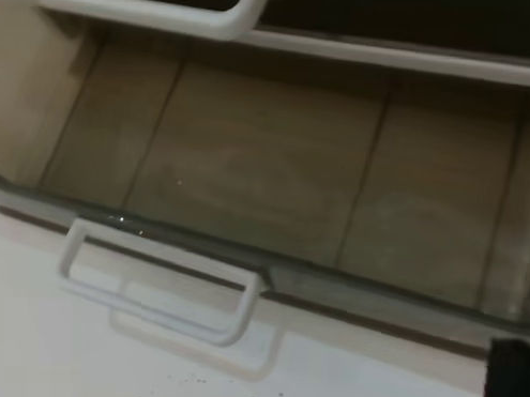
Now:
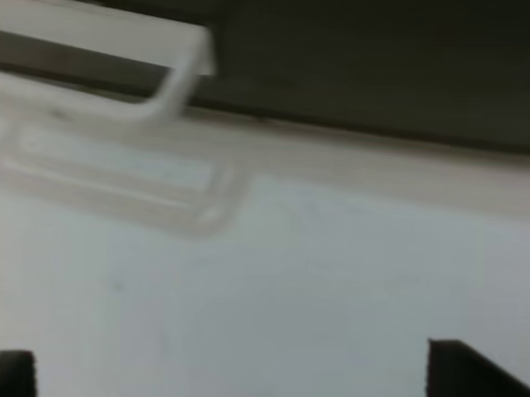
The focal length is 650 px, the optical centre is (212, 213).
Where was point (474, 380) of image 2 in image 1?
on the gripper
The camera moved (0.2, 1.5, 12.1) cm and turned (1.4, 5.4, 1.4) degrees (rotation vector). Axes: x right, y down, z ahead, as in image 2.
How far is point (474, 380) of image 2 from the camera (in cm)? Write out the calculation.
Same point in image 1: it moves with the camera, so can't triangulate
Depth ≈ 9.9 cm
